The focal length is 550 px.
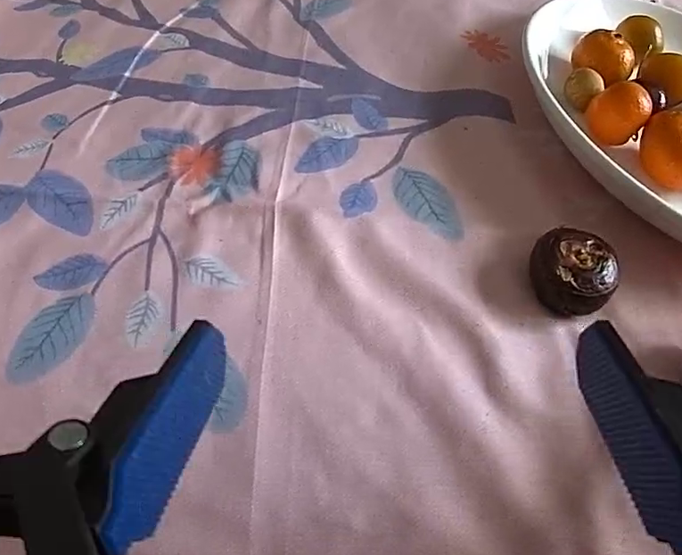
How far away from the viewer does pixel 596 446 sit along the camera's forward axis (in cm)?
18.5

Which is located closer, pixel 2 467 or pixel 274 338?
pixel 2 467

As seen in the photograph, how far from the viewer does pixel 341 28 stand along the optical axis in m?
0.321

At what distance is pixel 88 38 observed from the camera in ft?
1.006

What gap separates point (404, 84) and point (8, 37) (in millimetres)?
278

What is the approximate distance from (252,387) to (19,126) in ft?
0.650

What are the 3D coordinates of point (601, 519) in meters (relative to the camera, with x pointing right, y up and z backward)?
(0.089, -0.091, -0.168)

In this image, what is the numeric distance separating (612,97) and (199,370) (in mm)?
243

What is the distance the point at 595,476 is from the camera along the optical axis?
0.178 m

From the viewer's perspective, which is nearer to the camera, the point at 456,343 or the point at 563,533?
the point at 563,533

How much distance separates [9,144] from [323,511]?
0.772 feet

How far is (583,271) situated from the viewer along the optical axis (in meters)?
0.207

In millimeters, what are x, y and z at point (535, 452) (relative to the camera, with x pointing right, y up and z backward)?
(68, -66, -183)

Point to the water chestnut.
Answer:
[574,272]

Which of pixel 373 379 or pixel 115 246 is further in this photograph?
pixel 115 246

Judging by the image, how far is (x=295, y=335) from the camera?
0.670ft

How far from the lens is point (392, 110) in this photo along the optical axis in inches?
11.03

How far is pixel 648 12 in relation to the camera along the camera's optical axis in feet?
1.097
